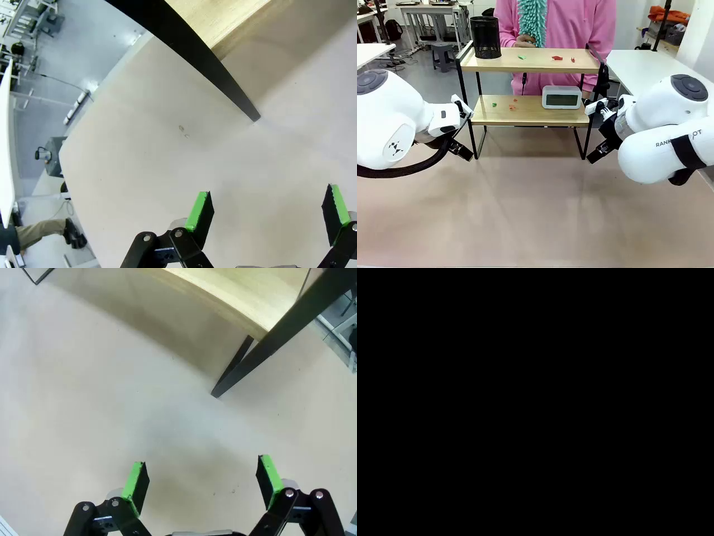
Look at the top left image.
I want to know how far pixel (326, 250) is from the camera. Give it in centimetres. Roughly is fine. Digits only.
23
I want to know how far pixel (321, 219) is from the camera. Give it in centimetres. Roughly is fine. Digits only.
25
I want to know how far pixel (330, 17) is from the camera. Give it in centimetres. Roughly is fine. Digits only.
30
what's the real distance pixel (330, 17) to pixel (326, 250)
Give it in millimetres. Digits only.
476
